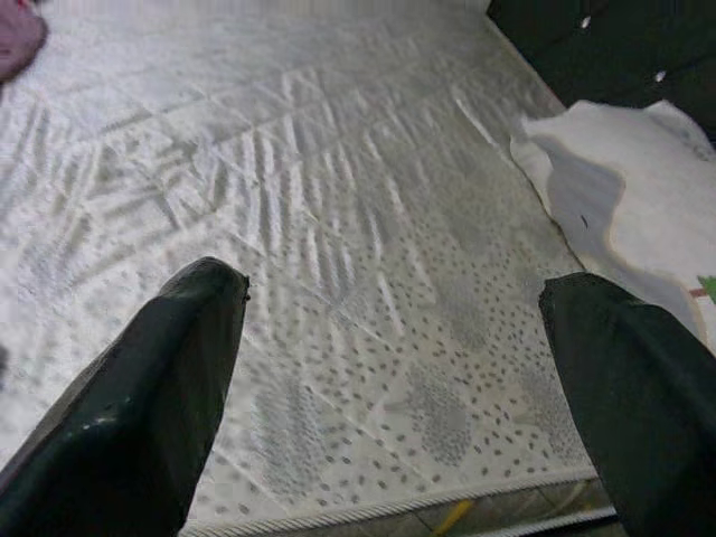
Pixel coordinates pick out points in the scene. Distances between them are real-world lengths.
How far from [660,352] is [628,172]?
744 mm

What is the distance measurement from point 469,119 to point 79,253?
760 millimetres

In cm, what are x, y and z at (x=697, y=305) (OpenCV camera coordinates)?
(42.6, 5.3, 57.1)

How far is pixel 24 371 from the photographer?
384 millimetres

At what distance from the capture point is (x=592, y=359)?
83mm

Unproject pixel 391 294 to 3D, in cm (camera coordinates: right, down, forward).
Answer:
(3.9, 3.8, 55.8)

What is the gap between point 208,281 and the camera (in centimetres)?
8.3

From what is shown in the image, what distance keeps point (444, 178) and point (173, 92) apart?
0.453m

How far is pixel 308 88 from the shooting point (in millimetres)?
820

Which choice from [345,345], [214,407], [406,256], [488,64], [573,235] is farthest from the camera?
[488,64]

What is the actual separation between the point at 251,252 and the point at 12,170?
28.2 centimetres

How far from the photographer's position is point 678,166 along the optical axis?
26.98 inches

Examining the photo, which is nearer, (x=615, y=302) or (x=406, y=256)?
(x=615, y=302)

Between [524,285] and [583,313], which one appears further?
[524,285]

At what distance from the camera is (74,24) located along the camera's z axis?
2.410 ft

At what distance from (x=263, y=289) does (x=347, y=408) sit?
0.161 m

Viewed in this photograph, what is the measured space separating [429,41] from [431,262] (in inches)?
30.67

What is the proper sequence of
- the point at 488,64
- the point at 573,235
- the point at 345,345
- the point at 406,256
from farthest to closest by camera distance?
1. the point at 488,64
2. the point at 573,235
3. the point at 406,256
4. the point at 345,345

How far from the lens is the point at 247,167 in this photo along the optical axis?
0.634 m

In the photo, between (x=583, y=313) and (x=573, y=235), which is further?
(x=573, y=235)

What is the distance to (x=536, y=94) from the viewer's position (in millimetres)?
1139

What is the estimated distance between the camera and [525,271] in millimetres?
675

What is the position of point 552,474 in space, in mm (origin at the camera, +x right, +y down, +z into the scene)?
(199, 219, 468)
